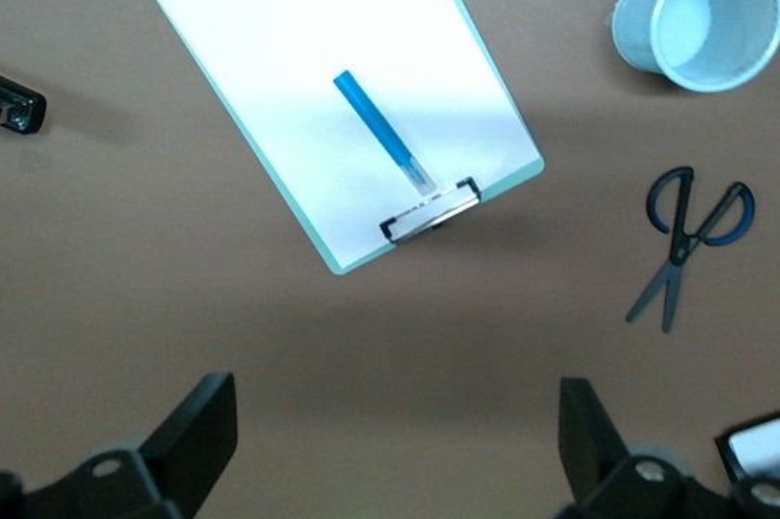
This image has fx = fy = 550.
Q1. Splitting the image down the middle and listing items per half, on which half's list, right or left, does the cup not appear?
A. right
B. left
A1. B

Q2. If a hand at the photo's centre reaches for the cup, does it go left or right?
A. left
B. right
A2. B

